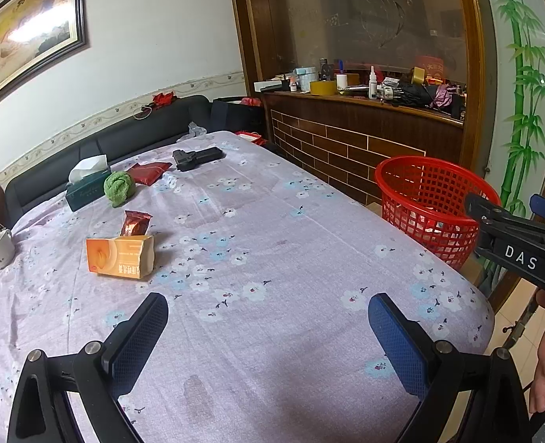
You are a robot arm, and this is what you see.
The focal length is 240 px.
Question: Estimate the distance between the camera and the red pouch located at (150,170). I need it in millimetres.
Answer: 530 millimeters.

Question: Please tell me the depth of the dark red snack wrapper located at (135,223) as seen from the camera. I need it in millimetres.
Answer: 288 millimeters.

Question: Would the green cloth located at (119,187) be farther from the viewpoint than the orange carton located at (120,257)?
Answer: Yes.

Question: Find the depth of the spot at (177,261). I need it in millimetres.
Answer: 280 millimeters.

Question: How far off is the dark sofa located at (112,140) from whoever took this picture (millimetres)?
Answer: 1277 millimeters.

